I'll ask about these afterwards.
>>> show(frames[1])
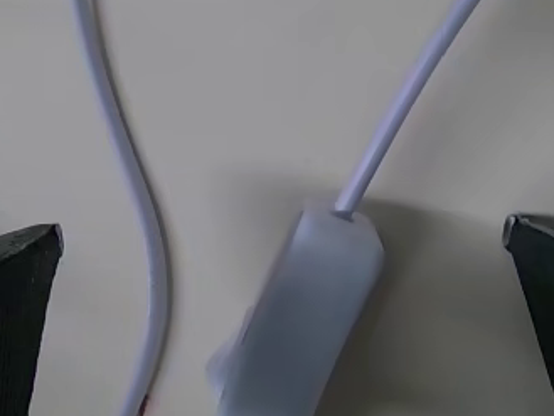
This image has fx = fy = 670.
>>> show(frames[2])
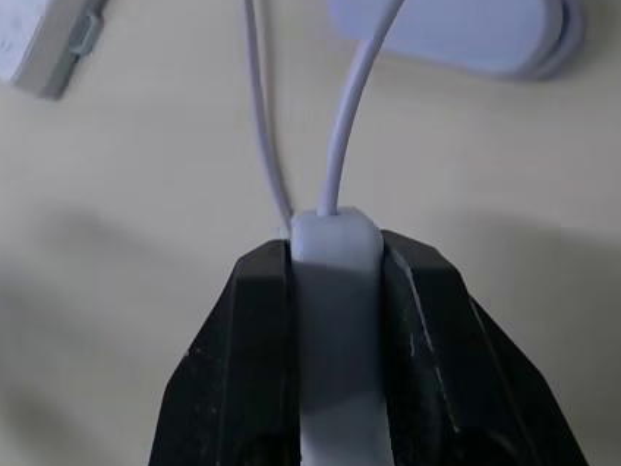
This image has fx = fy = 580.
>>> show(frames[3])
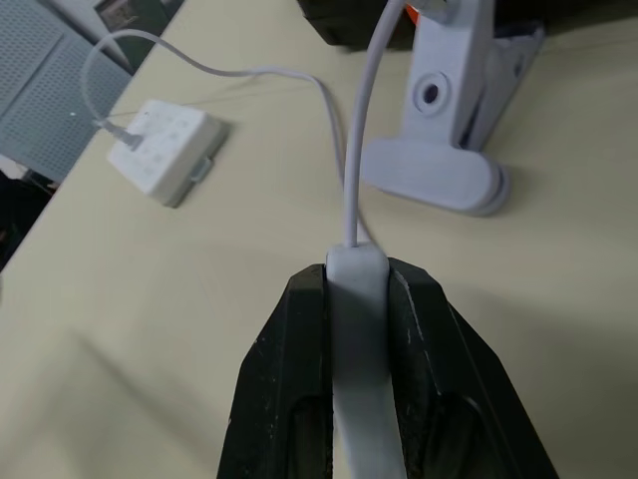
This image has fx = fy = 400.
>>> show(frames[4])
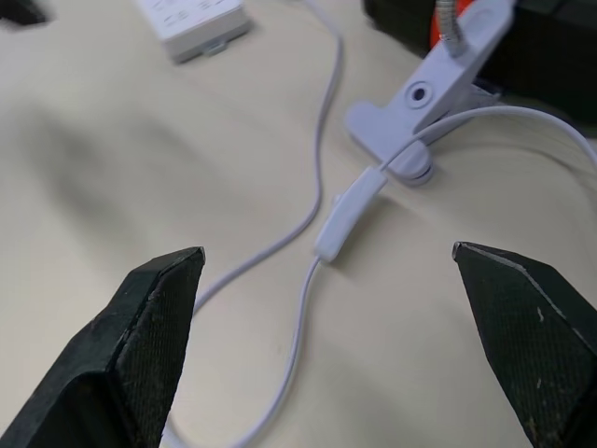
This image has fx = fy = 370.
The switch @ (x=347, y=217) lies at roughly 211mm from the camera.
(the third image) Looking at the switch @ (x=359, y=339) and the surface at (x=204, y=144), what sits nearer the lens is the switch @ (x=359, y=339).
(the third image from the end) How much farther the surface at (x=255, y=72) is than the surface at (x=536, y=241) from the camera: 76mm.
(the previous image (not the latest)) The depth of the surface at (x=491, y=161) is 159mm.
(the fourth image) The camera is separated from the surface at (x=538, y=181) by 215mm.
